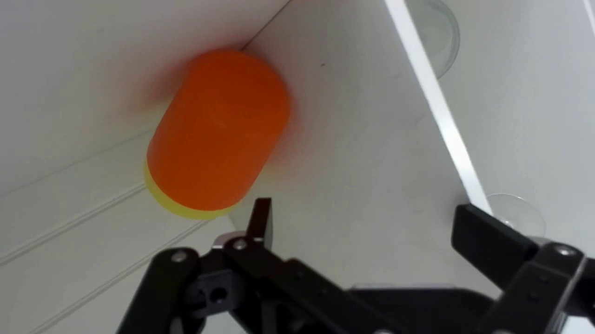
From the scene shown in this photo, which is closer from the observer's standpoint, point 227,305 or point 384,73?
point 227,305

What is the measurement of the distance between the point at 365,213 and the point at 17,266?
0.944 ft

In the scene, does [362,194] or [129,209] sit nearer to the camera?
[362,194]

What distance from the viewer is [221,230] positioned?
38.7cm

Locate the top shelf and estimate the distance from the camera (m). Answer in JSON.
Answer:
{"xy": [362, 148], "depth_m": 0.184}

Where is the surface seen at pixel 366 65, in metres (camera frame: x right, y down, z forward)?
(0.031, -0.048, 0.156)

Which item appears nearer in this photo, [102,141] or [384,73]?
[384,73]

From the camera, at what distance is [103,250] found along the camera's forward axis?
0.318 meters

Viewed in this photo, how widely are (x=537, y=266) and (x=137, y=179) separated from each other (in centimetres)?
33.8

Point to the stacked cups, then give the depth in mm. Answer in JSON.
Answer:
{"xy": [218, 130], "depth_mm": 174}

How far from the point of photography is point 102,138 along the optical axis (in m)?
0.269

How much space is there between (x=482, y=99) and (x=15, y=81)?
0.405 metres

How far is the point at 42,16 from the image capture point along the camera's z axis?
8.2 cm

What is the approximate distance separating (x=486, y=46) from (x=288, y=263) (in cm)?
35.8

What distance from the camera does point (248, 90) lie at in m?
0.181

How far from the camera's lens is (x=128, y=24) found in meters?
0.109

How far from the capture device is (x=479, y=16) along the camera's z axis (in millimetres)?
346

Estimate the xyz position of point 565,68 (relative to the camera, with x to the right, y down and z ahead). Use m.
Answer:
(0.246, -0.094, 0.316)

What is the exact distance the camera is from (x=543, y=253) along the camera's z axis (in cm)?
10.8
